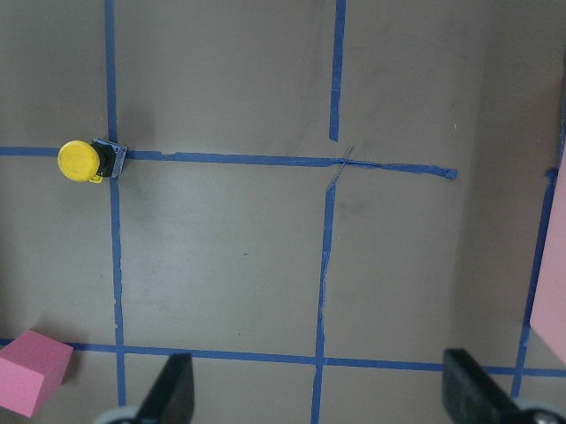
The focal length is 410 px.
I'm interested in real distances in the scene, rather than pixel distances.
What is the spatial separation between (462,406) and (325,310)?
14.03 inches

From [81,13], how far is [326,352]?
46.4 cm

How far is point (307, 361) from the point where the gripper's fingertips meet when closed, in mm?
355

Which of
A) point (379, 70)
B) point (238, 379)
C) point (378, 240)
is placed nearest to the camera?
point (379, 70)

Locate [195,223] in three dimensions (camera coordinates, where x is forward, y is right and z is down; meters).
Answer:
(0.468, -0.102, 0.011)

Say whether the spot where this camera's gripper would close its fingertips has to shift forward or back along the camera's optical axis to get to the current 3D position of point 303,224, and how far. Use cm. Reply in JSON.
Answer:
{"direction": "forward", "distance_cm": 30.2}

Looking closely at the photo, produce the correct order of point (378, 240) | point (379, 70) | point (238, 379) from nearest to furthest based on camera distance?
1. point (379, 70)
2. point (378, 240)
3. point (238, 379)

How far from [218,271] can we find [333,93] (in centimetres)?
23.8

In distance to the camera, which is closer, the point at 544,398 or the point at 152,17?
the point at 152,17

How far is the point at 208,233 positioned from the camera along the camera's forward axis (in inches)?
18.48

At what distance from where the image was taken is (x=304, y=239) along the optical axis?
0.466 m

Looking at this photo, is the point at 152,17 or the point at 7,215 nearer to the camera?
the point at 152,17

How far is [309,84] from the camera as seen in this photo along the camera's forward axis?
17.09 inches

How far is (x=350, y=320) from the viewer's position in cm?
48.2

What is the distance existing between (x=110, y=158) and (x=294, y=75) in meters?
0.211

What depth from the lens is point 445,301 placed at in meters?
0.472

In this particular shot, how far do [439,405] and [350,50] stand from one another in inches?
16.75

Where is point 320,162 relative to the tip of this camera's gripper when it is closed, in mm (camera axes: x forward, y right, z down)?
(289, 28, -113)

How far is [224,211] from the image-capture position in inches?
18.27

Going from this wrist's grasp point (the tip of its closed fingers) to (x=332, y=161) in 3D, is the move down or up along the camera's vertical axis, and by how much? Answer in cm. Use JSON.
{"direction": "up", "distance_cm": 11.5}

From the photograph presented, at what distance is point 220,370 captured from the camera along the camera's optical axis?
501 millimetres

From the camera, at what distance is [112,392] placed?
1.687 ft

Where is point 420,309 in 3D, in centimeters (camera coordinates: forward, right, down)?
(47.5, 15.8, 11.2)

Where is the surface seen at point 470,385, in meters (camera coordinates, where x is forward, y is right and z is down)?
(0.122, 0.056, 0.052)

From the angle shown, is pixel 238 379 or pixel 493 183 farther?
pixel 238 379

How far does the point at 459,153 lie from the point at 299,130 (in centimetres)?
17.4

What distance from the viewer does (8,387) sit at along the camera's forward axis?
1.472 ft
